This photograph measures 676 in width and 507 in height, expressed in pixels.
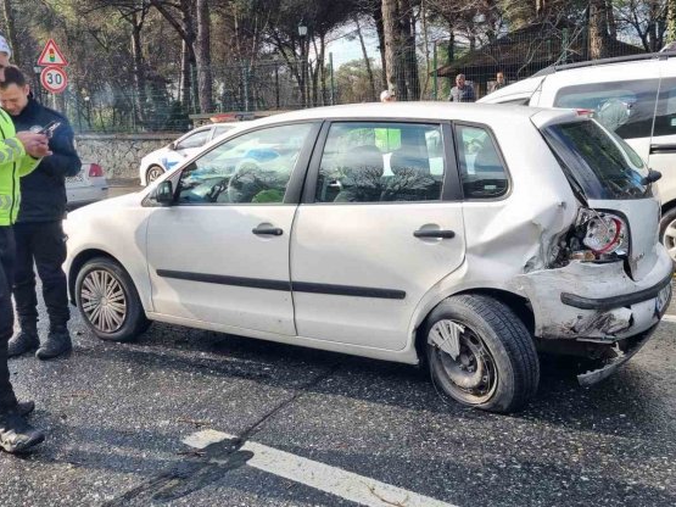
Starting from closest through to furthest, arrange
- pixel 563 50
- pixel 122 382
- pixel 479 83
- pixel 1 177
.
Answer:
pixel 1 177 < pixel 122 382 < pixel 563 50 < pixel 479 83

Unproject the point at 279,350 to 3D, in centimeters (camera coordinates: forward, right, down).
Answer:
(474, -39, 65)

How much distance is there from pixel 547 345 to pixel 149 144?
16.7 metres

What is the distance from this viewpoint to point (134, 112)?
63.8 ft

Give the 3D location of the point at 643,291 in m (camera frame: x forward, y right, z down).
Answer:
(3.58, 1.54, 0.19)

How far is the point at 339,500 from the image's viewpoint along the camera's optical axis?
9.49ft

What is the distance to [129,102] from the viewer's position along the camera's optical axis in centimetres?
1955

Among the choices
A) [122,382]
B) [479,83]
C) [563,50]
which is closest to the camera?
[122,382]

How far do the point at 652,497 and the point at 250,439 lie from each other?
1.80 m

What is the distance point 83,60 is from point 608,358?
94.3 feet

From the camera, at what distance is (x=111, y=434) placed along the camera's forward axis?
3573mm

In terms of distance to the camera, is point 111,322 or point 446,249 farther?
point 111,322

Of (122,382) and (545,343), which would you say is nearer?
(545,343)

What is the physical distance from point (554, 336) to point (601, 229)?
57cm

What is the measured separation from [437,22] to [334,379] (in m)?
20.1

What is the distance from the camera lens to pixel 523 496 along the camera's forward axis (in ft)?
9.42

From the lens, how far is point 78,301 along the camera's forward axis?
16.7ft

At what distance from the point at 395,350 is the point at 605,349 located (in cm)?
108

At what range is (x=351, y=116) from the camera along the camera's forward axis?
13.2 feet

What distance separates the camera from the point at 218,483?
3.06 metres

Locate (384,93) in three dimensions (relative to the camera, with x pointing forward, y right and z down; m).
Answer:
(12.54, 0.82, -2.84)

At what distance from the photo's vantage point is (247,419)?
3686 mm

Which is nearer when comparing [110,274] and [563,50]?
[110,274]
